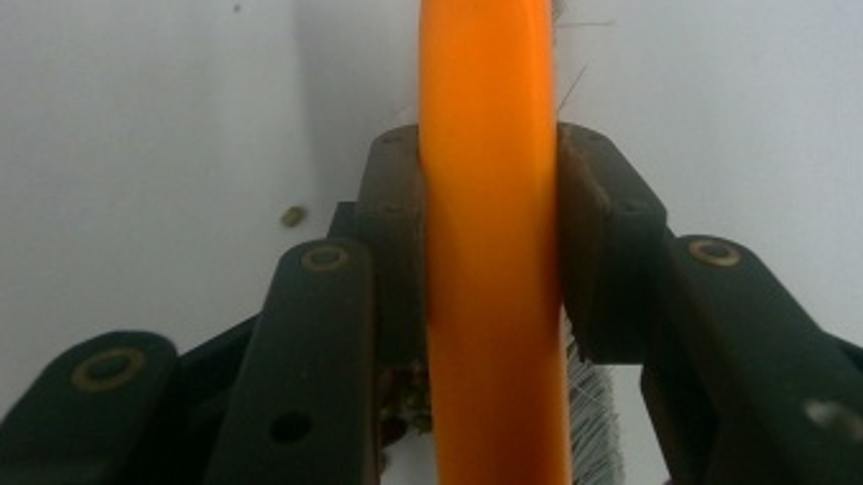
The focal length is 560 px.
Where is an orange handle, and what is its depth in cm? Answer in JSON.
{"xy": [486, 11], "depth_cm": 7.9}
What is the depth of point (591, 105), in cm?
16.2
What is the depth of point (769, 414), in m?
0.048
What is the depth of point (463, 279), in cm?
8.6
